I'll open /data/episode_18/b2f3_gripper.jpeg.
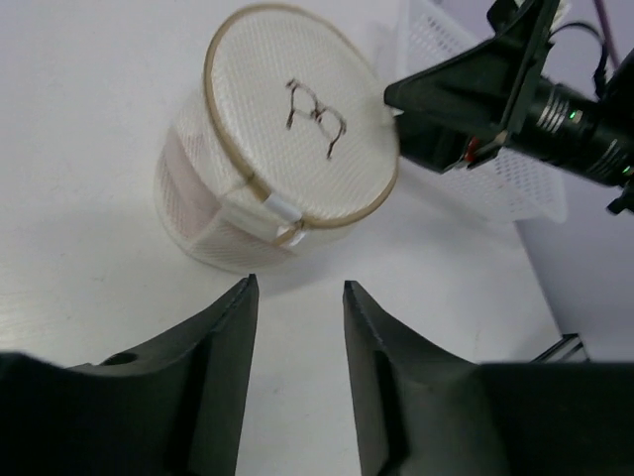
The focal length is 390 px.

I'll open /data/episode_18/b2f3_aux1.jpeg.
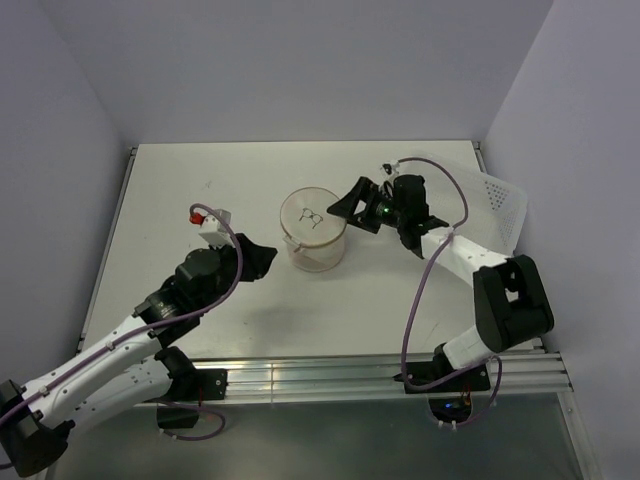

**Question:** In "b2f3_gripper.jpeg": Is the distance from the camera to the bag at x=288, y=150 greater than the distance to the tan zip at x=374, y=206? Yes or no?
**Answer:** No

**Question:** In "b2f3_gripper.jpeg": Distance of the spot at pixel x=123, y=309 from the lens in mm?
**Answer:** 304

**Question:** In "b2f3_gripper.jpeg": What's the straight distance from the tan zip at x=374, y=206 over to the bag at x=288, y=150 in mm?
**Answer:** 81

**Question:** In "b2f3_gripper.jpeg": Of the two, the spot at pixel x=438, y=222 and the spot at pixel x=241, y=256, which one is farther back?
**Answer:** spot at pixel x=438, y=222

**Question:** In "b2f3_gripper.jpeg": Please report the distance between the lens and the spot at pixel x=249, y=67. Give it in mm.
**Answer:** 240

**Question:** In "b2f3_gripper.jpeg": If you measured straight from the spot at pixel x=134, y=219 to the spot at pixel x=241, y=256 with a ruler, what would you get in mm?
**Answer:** 100

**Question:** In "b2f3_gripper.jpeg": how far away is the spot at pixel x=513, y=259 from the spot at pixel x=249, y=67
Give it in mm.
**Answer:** 580

